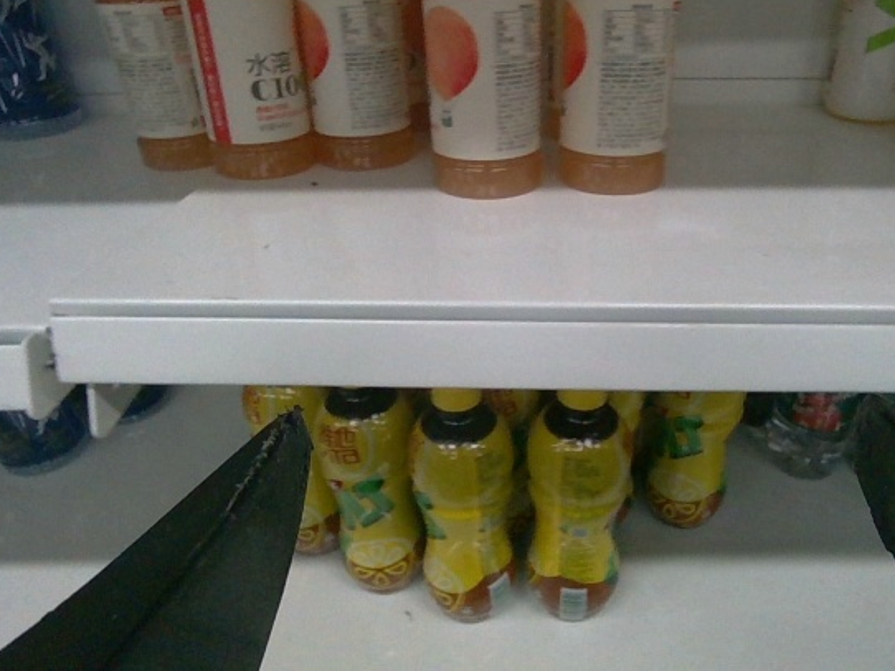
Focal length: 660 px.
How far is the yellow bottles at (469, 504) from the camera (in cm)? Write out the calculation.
Physical size ≈ 6.0 cm
Opposite edges: (419, 505), (511, 504)
Apparent size = √((511 - 419)² + (505 - 504)²) = 92 px
Distance from the camera = focal length × physical size / apparent size = 660 × 6.0 / 92 = 43.0 cm
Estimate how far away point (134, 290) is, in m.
0.288
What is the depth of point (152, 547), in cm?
7.1
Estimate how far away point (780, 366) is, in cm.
28.2
